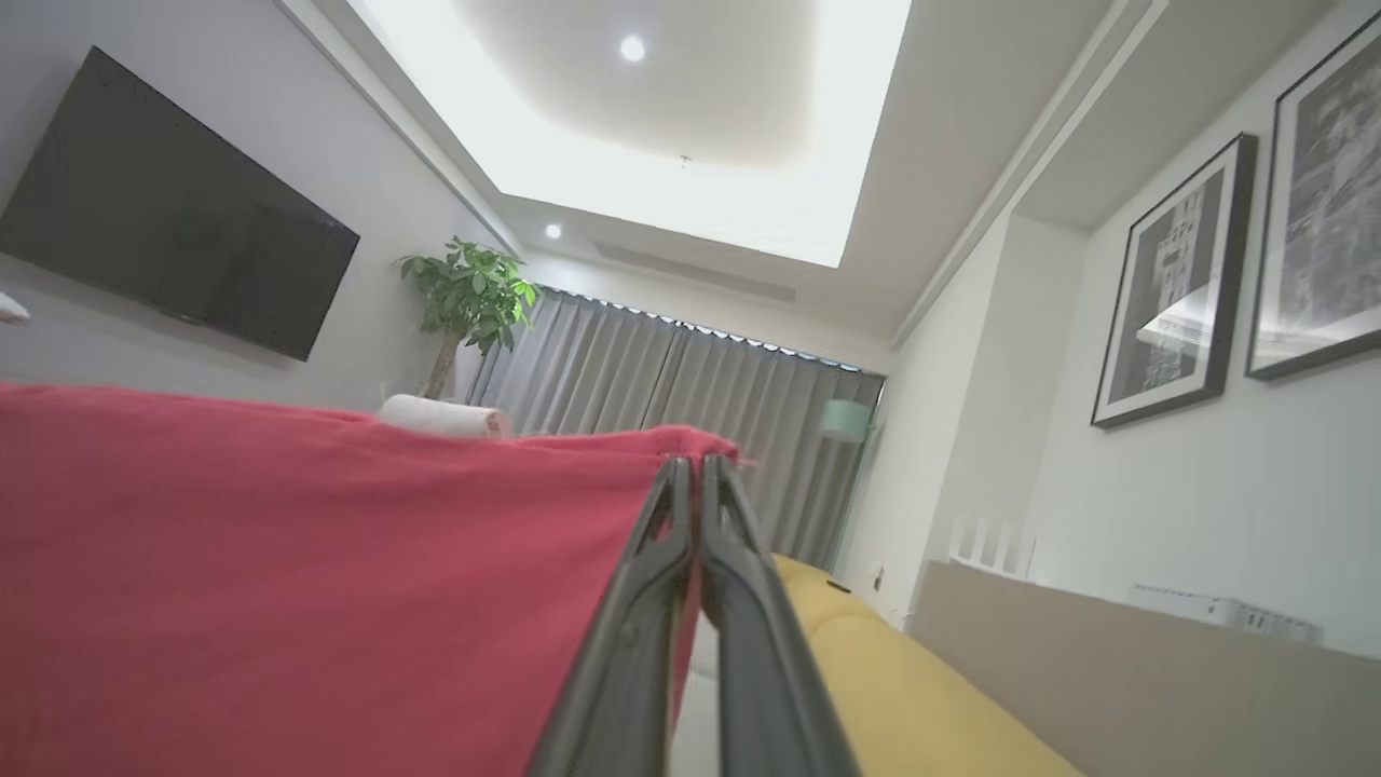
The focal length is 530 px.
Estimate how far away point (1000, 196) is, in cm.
192.1
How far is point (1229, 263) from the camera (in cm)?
103.1
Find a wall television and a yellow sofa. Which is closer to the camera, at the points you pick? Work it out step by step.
Wall television: at (162, 217), depth ≈ 182.9 cm
Yellow sofa: at (894, 691), depth ≈ 80.8 cm
Compare the depths: 80.8 < 182.9
Closer to the camera: yellow sofa
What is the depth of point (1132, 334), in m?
1.321
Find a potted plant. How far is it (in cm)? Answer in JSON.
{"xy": [465, 302], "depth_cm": 320.2}
